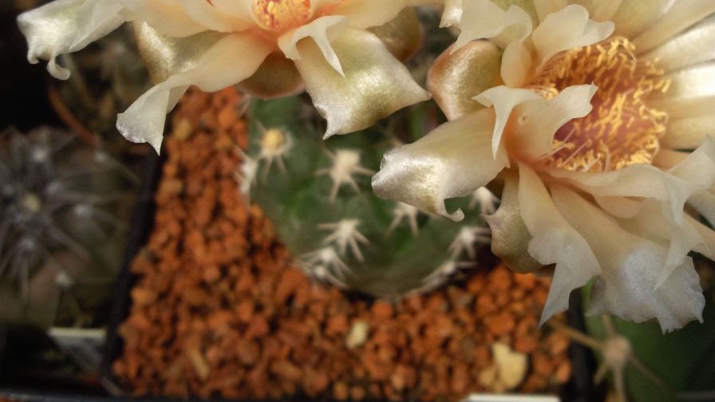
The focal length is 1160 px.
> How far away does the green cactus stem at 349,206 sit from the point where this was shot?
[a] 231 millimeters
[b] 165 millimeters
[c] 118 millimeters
b
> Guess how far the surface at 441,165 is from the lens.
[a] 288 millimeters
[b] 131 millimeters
b
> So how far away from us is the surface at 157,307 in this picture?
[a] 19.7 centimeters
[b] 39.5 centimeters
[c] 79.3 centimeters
a
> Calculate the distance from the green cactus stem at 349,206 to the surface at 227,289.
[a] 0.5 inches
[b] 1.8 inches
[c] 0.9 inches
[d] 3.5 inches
b
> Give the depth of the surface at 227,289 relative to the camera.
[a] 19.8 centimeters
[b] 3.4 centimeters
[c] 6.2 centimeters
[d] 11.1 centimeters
a
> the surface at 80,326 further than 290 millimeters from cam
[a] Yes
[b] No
b
